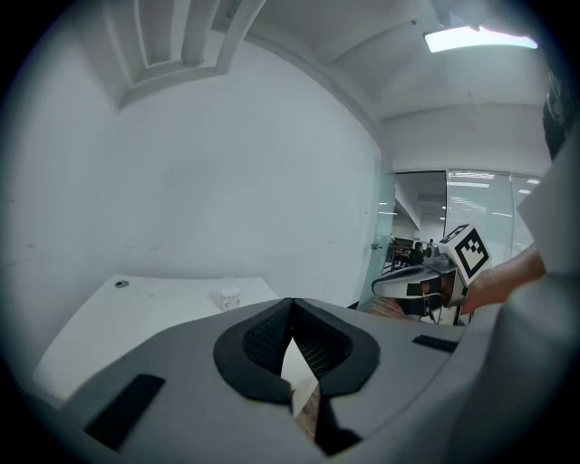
between the point at (336, 273) and the point at (292, 109) which is further from camera
A. the point at (292, 109)
B. the point at (336, 273)
B
how far is the point at (315, 198) from the point at (292, 109) in real life
A. 12.2 cm
B. 22.3 cm
C. 74.6 cm
D. 40.8 cm
C
What depth would a depth sensor at the camera report for the point at (315, 198)?
A. 156.1 cm
B. 108.3 cm
C. 225.0 cm
B
